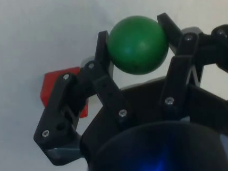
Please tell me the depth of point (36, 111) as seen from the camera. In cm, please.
~47.9 cm
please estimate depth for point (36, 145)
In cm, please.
~52.6 cm
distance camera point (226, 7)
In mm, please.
~384 mm
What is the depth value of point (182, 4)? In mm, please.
~379 mm
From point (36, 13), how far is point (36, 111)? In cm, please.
~16.1 cm
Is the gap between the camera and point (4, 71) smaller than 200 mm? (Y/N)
N
